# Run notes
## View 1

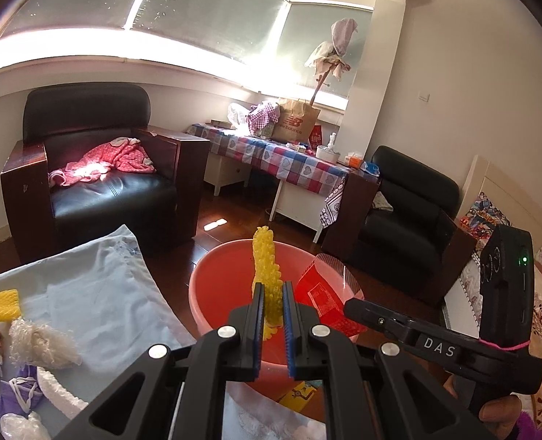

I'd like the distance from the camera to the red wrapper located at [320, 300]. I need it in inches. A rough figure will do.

8

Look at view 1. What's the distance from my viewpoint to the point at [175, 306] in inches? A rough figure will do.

30

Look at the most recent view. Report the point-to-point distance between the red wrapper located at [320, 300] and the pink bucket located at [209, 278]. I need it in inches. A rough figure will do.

6

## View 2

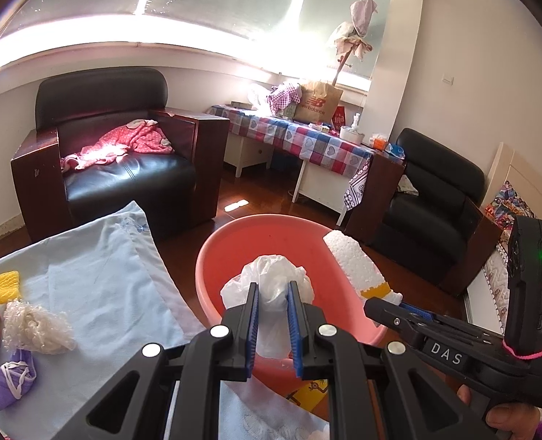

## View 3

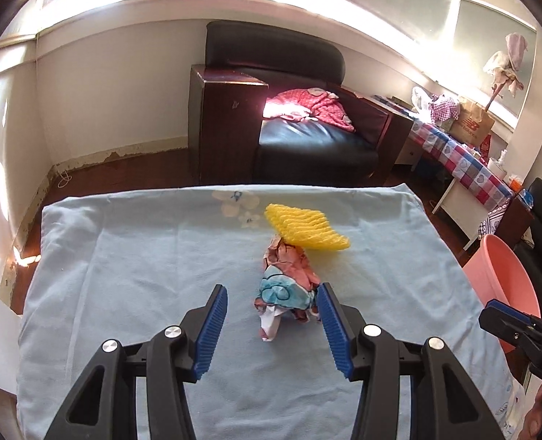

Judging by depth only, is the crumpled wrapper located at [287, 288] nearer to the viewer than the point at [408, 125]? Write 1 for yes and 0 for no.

1

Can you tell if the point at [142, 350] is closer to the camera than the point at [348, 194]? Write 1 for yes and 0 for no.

1

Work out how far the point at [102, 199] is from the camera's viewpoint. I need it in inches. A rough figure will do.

8

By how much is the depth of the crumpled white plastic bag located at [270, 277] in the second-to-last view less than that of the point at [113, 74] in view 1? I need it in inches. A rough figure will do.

29

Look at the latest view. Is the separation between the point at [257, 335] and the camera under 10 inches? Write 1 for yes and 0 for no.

1

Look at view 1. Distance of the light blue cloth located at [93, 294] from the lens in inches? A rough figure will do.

8

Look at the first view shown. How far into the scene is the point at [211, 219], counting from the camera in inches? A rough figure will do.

57

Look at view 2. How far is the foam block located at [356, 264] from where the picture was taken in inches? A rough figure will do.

7

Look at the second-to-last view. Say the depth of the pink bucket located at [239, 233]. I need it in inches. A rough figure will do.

11

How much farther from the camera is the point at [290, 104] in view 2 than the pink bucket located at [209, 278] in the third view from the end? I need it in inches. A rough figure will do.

50

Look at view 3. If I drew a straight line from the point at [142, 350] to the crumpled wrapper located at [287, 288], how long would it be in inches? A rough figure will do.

4

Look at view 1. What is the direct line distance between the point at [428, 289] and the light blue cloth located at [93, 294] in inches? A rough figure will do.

62

